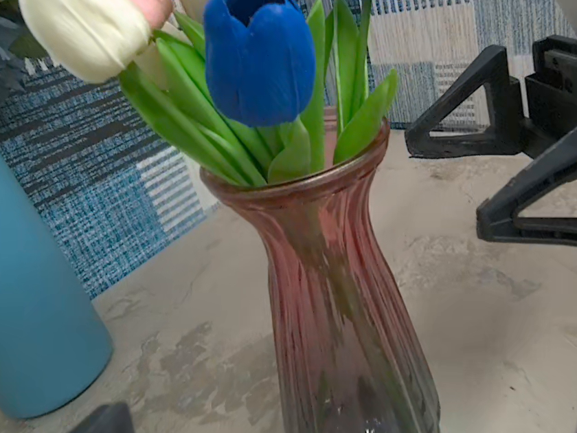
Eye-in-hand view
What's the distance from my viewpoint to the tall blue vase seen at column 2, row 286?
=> 41 centimeters
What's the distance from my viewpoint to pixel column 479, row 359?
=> 36 centimeters
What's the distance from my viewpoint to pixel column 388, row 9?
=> 77 centimeters
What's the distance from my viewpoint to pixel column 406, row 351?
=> 28 centimeters
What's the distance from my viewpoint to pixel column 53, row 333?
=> 44 centimeters
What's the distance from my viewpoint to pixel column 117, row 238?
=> 67 centimeters
